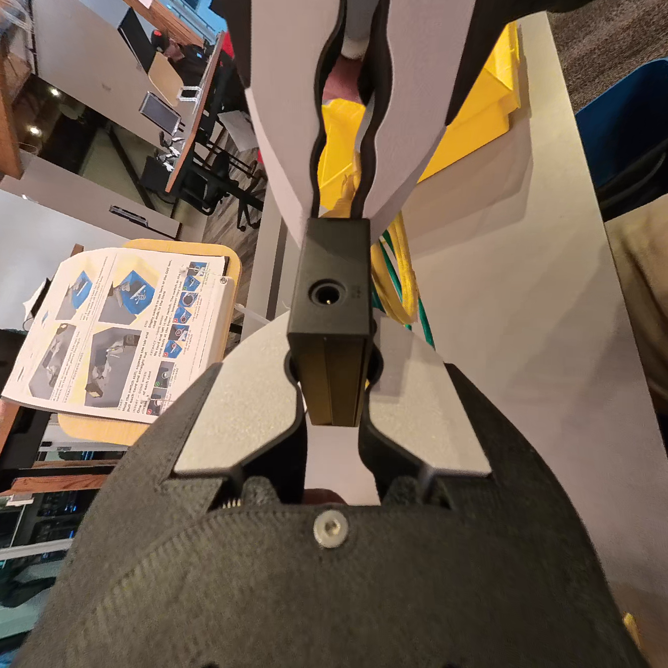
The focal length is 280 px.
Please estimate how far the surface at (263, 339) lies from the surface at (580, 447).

10.6 in.

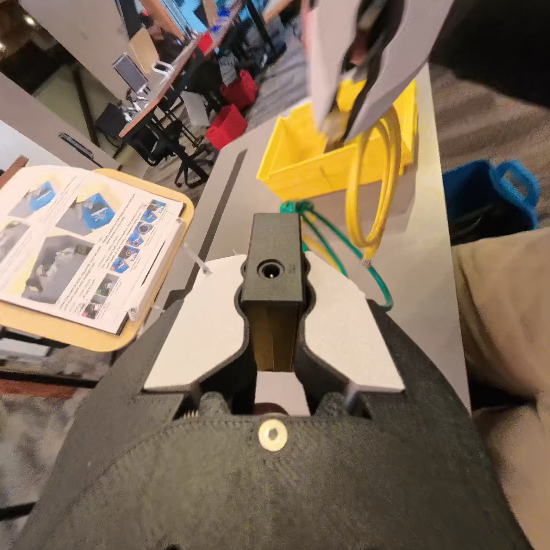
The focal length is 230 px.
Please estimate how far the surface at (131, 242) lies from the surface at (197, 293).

17.1 in.

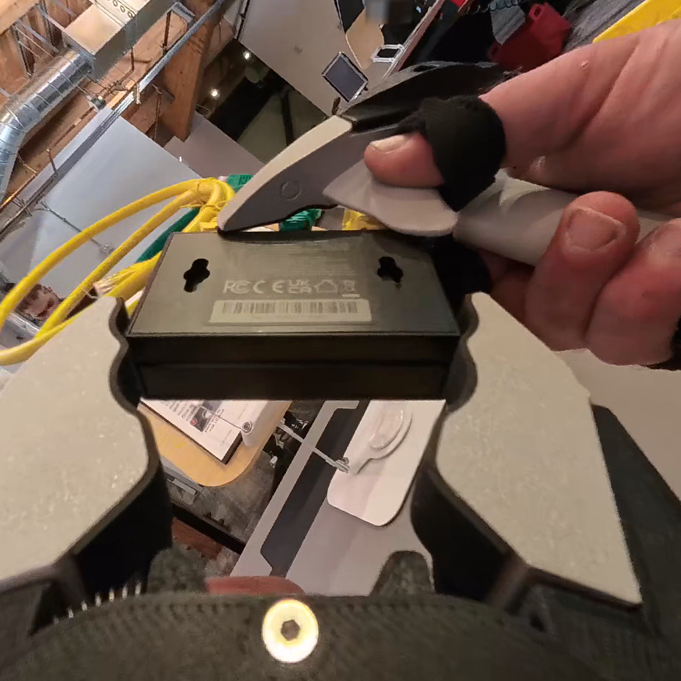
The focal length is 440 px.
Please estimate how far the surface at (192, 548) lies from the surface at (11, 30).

163.0 in.

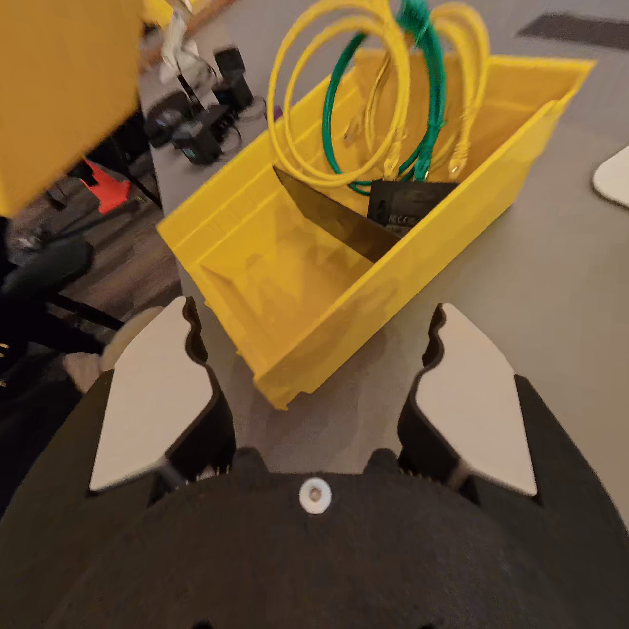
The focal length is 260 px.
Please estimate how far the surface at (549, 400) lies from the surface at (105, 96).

14.2 in.

